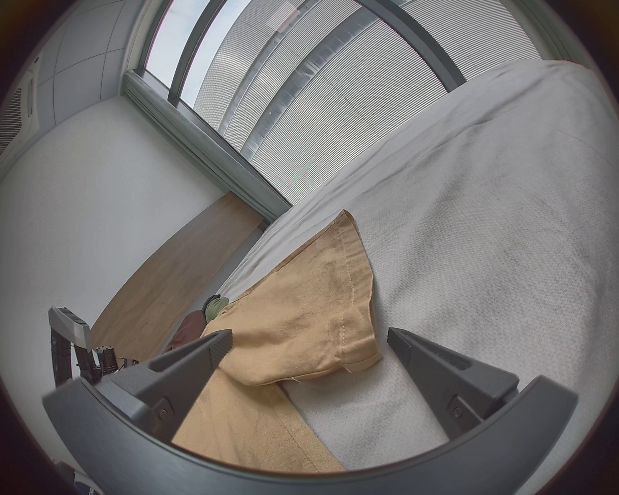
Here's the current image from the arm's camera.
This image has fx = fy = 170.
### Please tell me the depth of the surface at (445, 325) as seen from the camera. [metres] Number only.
0.070

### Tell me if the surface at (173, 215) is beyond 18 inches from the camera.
Yes

